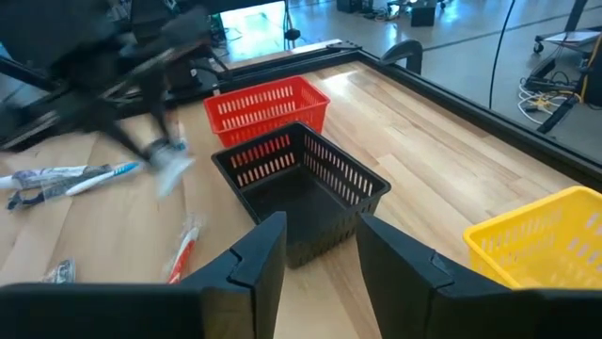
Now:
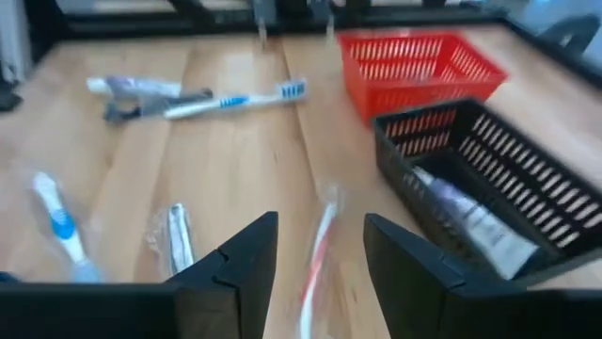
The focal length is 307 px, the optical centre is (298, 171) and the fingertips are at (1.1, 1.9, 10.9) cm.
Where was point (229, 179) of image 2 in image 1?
[116, 231]
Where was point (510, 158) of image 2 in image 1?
[330, 162]
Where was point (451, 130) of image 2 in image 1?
[292, 149]
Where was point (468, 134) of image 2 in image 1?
[304, 150]
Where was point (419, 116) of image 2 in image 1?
[256, 145]
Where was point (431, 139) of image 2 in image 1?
[279, 160]
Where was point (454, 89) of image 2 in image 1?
[287, 119]
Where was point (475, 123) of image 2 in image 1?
[304, 140]
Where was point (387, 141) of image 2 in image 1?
[225, 172]
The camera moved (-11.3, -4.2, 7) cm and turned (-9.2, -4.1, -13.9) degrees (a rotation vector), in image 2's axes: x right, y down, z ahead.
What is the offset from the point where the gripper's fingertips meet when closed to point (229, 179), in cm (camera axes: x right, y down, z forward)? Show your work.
Same point in image 1: (116, 231)
Lens distortion: small
Corrected for the turn = (116, 231) rotated by (9.2, 4.1, 13.9) degrees = (143, 140)
Shift in x = 143 - 229 = -86 px
Pixels from centre = 143 - 298 = -155 px
Depth = (focal length * move right - pixels from centre * move ahead) / shift = (307 * (-11.3) - (-155) * 7) / (-86) = (-3469.1 - (-1085)) / (-86) = -2384.1 / (-86) = 27.7 cm
Right of the camera = (x - centre x) * depth / focal length = (229 - 298) * 27.7 / 307 = -6.2 cm
Down from the camera = (y - centre y) * depth / focal length = (179 - 171) * 27.7 / 307 = 0.7 cm
From the fingertips = (right, down, depth) - fingertips = (-6.2, 0.7, 27.7) - (1.1, 1.9, 10.9) = (-7.3, -1.2, 16.8) cm
If I closed now, would that point be between the fingertips? no
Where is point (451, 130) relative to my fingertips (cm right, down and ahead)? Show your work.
Same point in image 1: (292, 149)
Lens distortion: small
Corrected for the turn = (292, 149) rotated by (9.2, 4.1, 13.9) degrees = (326, 101)
Shift in x = 326 - 451 = -125 px
Pixels from centre = 326 - 298 = 28 px
Depth = (focal length * move right - pixels from centre * move ahead) / shift = (307 * (-11.3) - 28 * 7) / (-125) = (-3469.1 - 196) / (-125) = -3665.1 / (-125) = 29.3 cm
Right of the camera: about 14.7 cm
Down from the camera: about -4.0 cm
From the fingertips = (right, down, depth) - fingertips = (14.7, -4.0, 29.3) - (1.1, 1.9, 10.9) = (13.6, -5.9, 18.4) cm
If I closed now, would that point be between the fingertips? no
